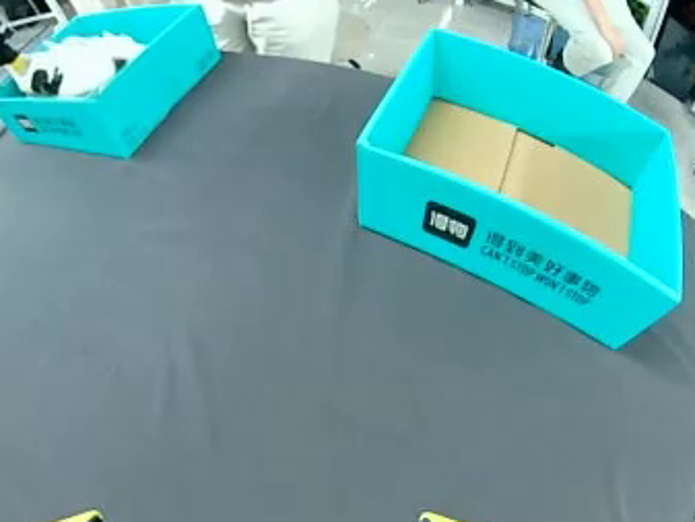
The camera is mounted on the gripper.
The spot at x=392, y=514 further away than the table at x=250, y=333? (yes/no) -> No
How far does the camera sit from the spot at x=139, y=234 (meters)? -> About 0.562 m from the camera.
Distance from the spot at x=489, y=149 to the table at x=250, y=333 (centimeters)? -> Roughly 43.8 cm.
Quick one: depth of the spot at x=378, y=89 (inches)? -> It's about 27.6 in away.
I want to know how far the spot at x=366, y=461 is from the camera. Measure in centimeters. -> Approximately 40.7 cm.
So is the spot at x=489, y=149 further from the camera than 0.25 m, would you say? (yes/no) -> Yes
